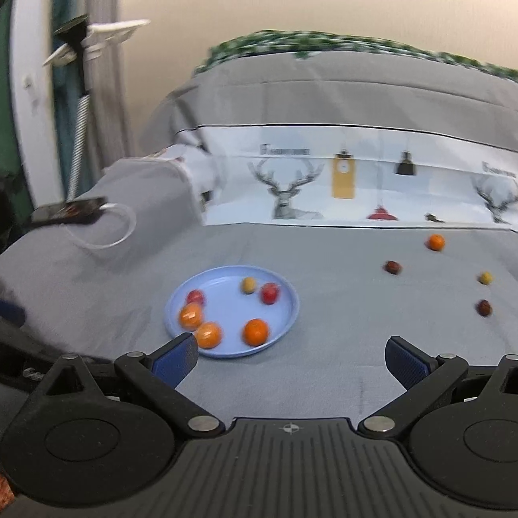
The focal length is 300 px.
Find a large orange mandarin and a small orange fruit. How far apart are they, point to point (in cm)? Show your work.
Large orange mandarin: at (191, 317), depth ≈ 41.1 cm
Small orange fruit: at (256, 330), depth ≈ 39.9 cm
Gap across the image ≈ 9.6 cm
Depth gap = 41.1 − 39.9 = 1.2 cm
Total distance = √(gap across the image² + depth gap²) = √(9.6² + 1.2²) = 9.7 cm
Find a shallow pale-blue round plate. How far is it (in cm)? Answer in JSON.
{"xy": [231, 308], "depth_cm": 46.7}
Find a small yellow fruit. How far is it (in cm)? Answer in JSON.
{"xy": [249, 285], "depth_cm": 49.4}
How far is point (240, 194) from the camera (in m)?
0.78
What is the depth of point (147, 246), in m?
0.51
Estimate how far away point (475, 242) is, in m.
0.63
